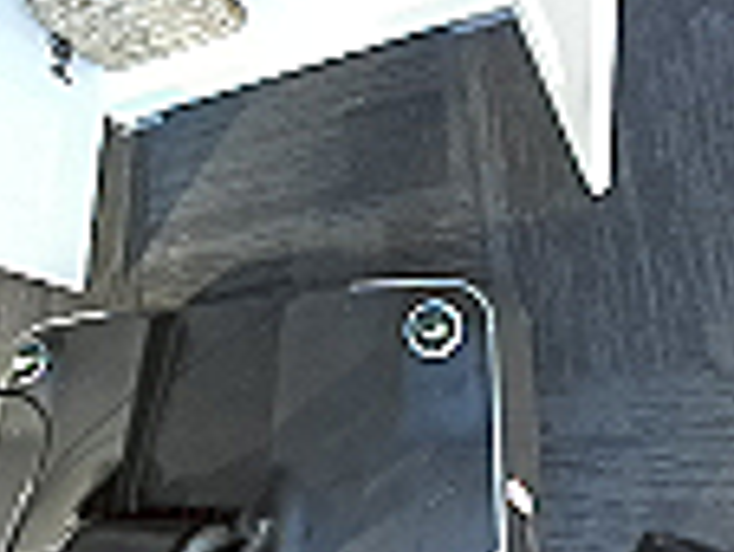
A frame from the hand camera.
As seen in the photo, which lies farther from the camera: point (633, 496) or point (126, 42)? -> point (126, 42)
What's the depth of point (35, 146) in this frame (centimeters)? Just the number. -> 95.2
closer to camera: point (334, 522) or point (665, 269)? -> point (334, 522)
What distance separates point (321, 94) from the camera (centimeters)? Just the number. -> 101.5
